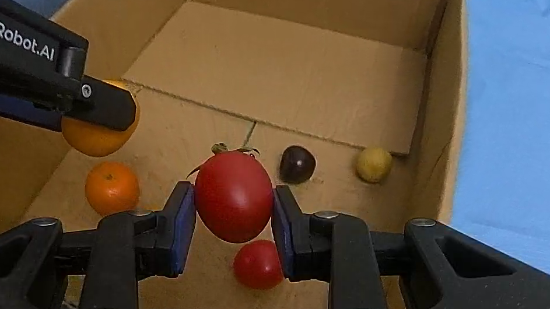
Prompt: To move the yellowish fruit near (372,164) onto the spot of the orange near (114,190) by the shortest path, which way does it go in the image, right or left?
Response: left

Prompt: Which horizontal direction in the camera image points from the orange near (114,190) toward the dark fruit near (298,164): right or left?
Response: right

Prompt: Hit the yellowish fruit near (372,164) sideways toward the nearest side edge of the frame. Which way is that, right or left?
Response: right

